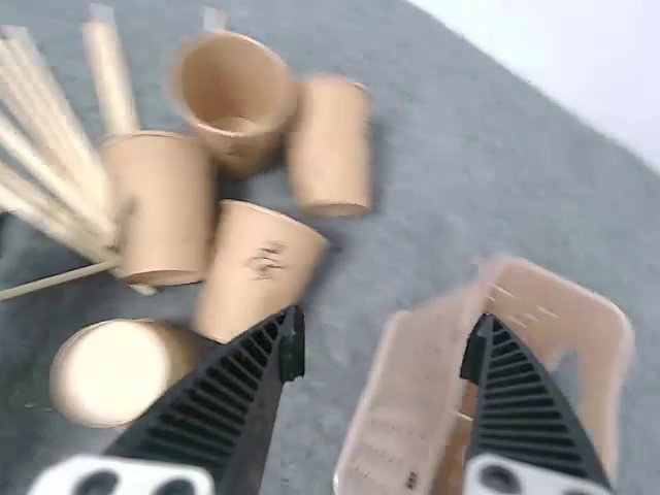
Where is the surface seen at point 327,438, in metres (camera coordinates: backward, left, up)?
(-0.329, 0.009, -0.134)

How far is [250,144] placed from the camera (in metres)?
0.315

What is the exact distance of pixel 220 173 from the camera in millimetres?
372

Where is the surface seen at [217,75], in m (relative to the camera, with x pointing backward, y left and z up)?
(-0.332, 0.087, 0.123)

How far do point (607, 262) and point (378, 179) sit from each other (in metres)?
0.210

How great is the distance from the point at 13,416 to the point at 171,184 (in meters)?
0.185

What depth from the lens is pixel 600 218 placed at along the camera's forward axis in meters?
0.416

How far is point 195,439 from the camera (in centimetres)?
8.4

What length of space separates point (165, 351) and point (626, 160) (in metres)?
0.433

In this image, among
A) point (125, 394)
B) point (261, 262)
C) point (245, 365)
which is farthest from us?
point (261, 262)

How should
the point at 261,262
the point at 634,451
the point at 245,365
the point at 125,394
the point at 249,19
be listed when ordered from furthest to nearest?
the point at 249,19 > the point at 634,451 > the point at 261,262 > the point at 125,394 > the point at 245,365

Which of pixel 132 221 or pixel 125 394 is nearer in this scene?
pixel 125 394

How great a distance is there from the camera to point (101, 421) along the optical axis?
0.234 metres

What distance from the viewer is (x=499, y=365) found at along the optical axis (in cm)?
10.6

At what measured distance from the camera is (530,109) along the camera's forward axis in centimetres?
44.1

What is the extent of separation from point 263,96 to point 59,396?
251 mm

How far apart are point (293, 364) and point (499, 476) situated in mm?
60

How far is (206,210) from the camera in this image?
1.020 feet

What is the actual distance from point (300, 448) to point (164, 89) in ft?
0.997

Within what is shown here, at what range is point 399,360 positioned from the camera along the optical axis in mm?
305

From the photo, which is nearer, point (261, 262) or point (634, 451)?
point (261, 262)

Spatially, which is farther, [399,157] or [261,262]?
[399,157]

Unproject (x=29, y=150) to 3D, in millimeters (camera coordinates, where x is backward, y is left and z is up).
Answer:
(-357, 237, 75)
